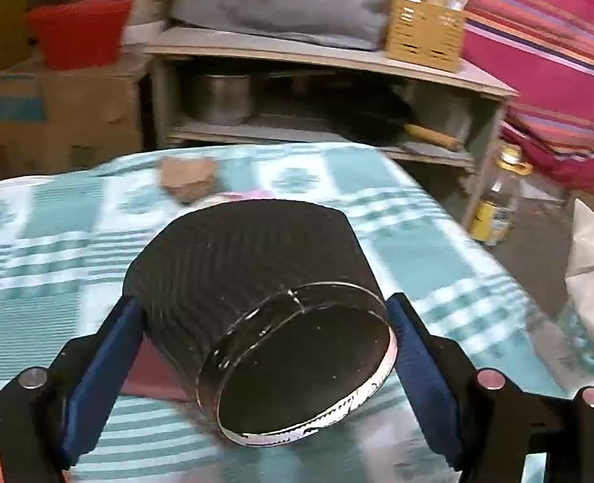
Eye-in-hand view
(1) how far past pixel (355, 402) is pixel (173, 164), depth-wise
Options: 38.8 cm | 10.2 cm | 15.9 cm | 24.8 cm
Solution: 24.8 cm
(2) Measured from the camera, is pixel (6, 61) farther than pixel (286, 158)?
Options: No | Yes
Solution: Yes
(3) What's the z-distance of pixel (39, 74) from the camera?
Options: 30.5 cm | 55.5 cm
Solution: 55.5 cm
